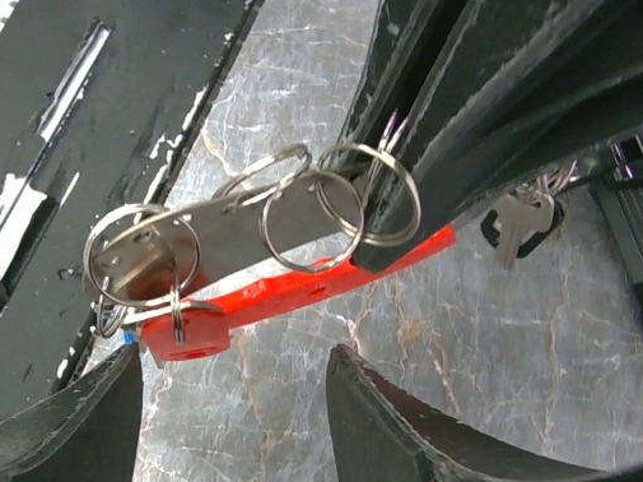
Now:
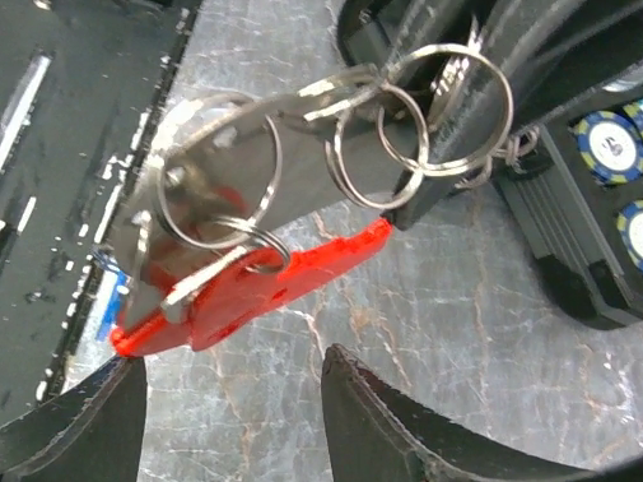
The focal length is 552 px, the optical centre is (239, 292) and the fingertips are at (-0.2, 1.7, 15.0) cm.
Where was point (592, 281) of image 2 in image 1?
out of view
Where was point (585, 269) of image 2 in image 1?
out of view
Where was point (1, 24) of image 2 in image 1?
out of view
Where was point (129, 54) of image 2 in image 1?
[191, 29]
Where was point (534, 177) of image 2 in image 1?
[639, 187]
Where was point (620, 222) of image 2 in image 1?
out of view
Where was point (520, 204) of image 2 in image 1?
[619, 218]
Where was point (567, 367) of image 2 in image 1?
out of view
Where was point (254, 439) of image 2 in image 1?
[273, 447]
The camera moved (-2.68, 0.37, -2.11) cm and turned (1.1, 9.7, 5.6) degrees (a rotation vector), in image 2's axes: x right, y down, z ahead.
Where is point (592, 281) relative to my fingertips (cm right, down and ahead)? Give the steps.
Match in image 1: out of view, so can't triangulate
Depth ≈ 27.6 cm
Right of the camera ≈ 17.9 cm
Down from the camera ≈ -0.6 cm
Offset = (right, down, depth) − fingertips = (17.9, -0.6, 27.6) − (-0.2, 1.7, 15.0) = (18.1, -2.3, 12.6) cm
Between the fingers? no
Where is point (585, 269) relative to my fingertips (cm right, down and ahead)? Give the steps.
Match in image 1: out of view, so can't triangulate
Depth ≈ 27.8 cm
Right of the camera ≈ 17.6 cm
Down from the camera ≈ -1.2 cm
Offset = (right, down, depth) − fingertips = (17.6, -1.2, 27.8) − (-0.2, 1.7, 15.0) = (17.8, -2.9, 12.8) cm
Between the fingers? no
